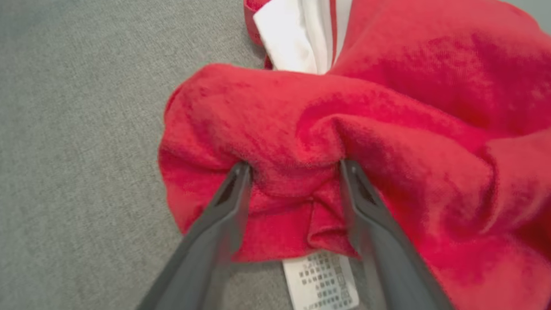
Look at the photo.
Question: please estimate depth for the garment @ column 432, row 84
Answer in centimeters. Write numbers in words.
Answer: ten centimetres

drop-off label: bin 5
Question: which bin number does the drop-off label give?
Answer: Bin 5

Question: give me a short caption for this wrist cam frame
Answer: Gripper over crumpled red fabric

Question: Along the viewing direction, how far away is the spot at column 369, row 48 in centimeters? Write numbers in words.
Answer: eleven centimetres

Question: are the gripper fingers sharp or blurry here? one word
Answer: Blurry

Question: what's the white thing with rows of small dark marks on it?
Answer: It's a flat white strip with a grid of small dark marks, partly covered by cloth.

